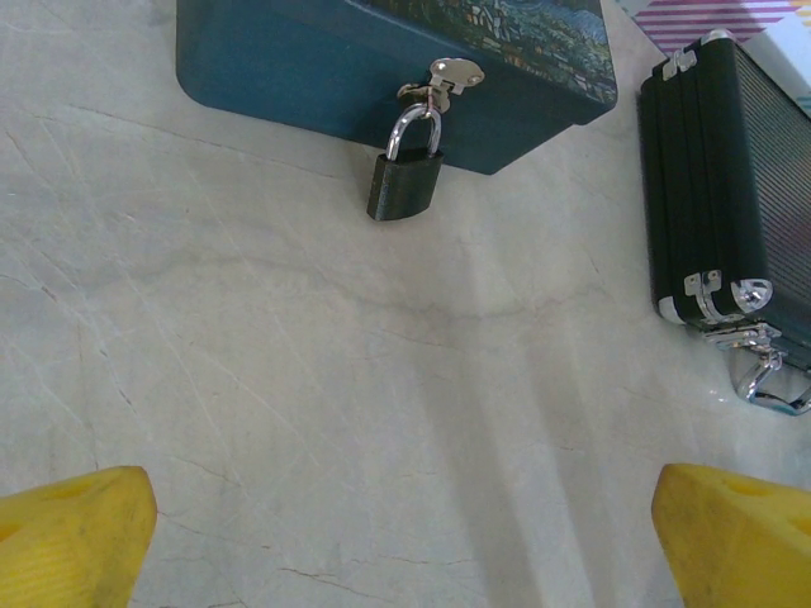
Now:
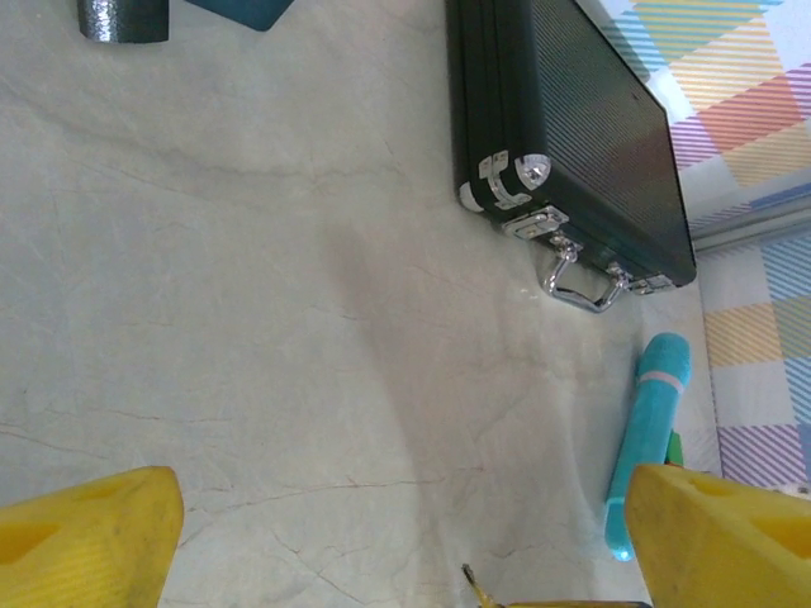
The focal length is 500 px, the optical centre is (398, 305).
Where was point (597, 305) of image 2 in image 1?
[794, 407]
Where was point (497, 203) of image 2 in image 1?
[703, 319]
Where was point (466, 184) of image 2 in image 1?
[669, 298]
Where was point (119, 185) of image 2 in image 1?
[395, 347]
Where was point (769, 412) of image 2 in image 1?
out of view
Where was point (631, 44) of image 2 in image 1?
out of view
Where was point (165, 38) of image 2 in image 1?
[426, 207]
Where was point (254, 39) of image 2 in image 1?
[485, 185]
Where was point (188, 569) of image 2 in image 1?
out of view
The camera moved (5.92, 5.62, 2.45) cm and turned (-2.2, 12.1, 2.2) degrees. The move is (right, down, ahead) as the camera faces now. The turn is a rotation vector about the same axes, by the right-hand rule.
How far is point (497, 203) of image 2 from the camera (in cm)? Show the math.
Match in image 1: (703, 319)
Lens distortion: small
Without the rotation = (703, 319) rotated by (2.2, -12.1, -2.2) degrees = (573, 291)
Parallax in y = 291 - 203 = 88 px
Pixels from centre = 291 - 305 = -14 px
Depth = (focal length * move down - pixels from centre * move ahead) / parallax = (500 * 5.62 - (-14) * 2.45) / 88 = (2810 - (-34.3)) / 88 = 2844.3 / 88 = 32.3 cm
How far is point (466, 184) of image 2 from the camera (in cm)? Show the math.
Match in image 1: (669, 298)
Lens distortion: small
Without the rotation = (669, 298) rotated by (2.2, -12.1, -2.2) degrees = (544, 272)
Parallax in y = 272 - 184 = 88 px
Pixels from centre = 272 - 305 = -33 px
Depth = (focal length * move down - pixels from centre * move ahead) / parallax = (500 * 5.62 - (-33) * 2.45) / 88 = (2810 - (-80.85)) / 88 = 2890.85 / 88 = 32.9 cm
